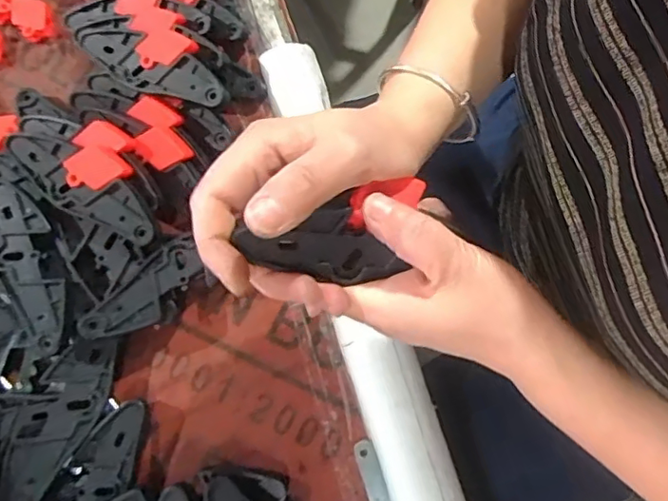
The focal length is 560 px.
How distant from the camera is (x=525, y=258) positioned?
429 mm

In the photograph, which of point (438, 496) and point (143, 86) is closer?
point (438, 496)

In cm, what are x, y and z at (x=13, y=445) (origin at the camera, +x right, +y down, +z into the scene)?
(-19.3, 11.7, 39.2)

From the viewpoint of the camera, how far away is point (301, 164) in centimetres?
23.2

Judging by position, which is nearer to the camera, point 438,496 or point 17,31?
point 438,496

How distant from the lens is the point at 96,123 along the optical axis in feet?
1.38

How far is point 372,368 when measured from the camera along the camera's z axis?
0.38 metres

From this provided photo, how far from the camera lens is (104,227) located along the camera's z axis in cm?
41.5

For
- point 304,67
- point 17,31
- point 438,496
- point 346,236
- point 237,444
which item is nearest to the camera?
point 346,236

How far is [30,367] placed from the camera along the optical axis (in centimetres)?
43.5

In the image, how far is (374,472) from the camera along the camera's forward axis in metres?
0.38

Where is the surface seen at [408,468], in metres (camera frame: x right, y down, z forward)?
(0.050, 0.137, 0.370)

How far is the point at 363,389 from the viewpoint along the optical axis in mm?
381

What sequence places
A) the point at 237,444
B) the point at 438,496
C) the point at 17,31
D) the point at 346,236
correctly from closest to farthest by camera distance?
the point at 346,236 < the point at 438,496 < the point at 237,444 < the point at 17,31

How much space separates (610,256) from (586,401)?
0.249 feet

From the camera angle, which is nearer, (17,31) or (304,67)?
(304,67)

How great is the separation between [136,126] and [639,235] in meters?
0.35

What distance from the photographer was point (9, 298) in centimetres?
41.3

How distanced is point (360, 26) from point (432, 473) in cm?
107.3

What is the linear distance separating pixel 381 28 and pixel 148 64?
0.90m

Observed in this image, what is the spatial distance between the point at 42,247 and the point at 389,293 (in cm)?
27.4

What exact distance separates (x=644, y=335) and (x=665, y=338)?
0.034 feet

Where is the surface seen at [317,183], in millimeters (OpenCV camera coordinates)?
(-6, -28, 230)
